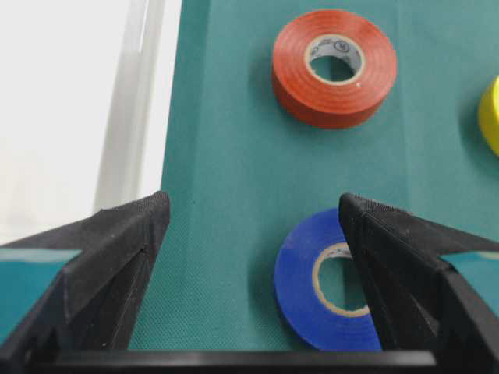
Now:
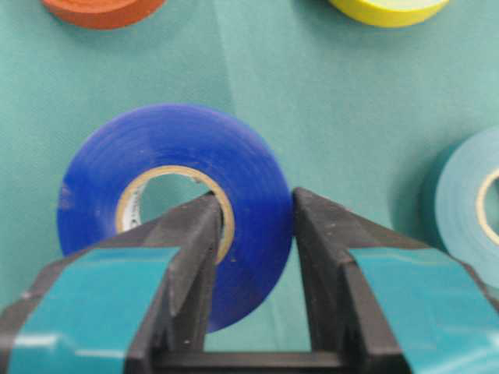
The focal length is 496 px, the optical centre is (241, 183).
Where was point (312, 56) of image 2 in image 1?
[473, 184]
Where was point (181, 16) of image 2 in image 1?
[378, 133]
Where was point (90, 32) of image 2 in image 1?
[309, 128]
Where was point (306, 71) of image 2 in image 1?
[467, 193]
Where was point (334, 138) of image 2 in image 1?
hidden
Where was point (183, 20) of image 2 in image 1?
[379, 136]
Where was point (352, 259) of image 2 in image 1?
on the gripper
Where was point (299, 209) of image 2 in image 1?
on the gripper
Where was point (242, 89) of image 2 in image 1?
[416, 195]
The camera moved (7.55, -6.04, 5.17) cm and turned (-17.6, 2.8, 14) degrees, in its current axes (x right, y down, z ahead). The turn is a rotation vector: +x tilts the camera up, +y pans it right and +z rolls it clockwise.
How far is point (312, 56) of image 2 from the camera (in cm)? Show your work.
Same point in image 1: (473, 184)
Lens distortion: small
Without the rotation = (473, 184) rotated by (17.6, -2.8, -14) degrees = (432, -27)
Disparity in x = 432 − 312 = 120 px
Pixels from centre = 432 − 241 = 191 px
Depth = (focal length × move right − pixels from centre × move ahead) ÷ disparity = (496 × 7.55 − 191 × 5.17) ÷ 120 = (3744.8 − 987.47) ÷ 120 = 2757.33 ÷ 120 = 23.0 cm
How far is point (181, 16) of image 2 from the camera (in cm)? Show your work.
Same point in image 1: (378, 133)
Lens distortion: small
Without the rotation = (378, 133) rotated by (17.6, -2.8, -14) degrees = (327, -61)
Disparity in x = 327 − 181 = 146 px
Pixels from centre = 327 − 241 = 86 px
Depth = (focal length × move right − pixels from centre × move ahead) ÷ disparity = (496 × 7.55 − 86 × 5.17) ÷ 146 = (3744.8 − 444.62) ÷ 146 = 3300.18 ÷ 146 = 22.6 cm
